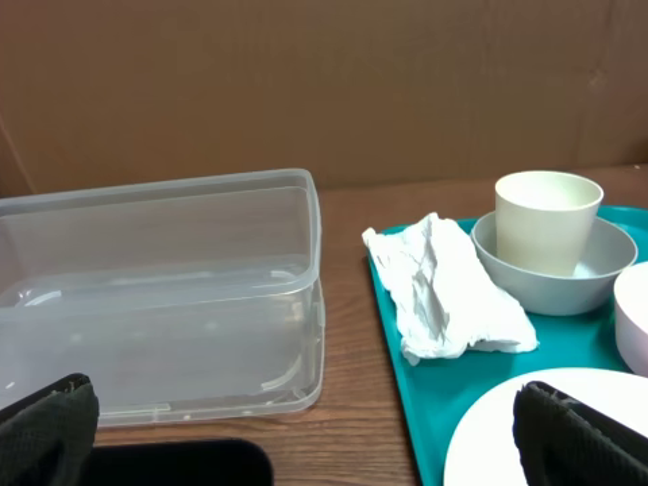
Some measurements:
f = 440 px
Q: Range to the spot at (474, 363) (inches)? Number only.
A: 12.4
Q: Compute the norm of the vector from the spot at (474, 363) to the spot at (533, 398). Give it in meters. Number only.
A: 0.239
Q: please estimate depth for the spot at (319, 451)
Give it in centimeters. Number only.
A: 26.4
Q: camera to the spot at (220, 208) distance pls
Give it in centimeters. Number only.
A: 41.4
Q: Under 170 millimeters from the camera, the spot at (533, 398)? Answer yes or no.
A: yes
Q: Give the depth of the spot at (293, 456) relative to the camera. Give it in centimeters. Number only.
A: 26.2
